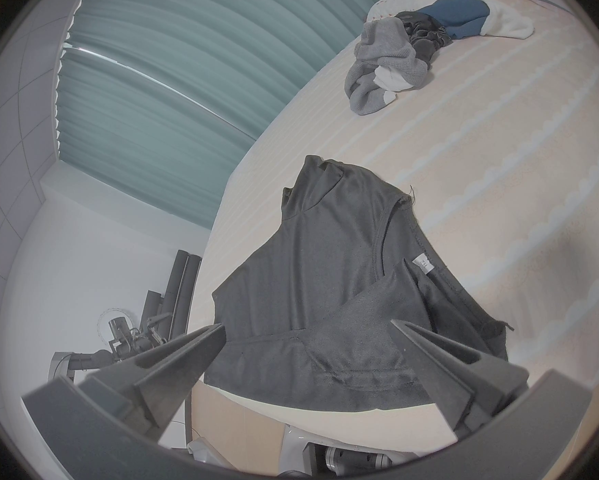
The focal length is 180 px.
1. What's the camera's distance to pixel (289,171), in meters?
0.495
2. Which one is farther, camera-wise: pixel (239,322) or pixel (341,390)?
pixel (239,322)
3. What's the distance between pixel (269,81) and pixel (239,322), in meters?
1.588
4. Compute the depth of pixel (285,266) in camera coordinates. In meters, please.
0.328
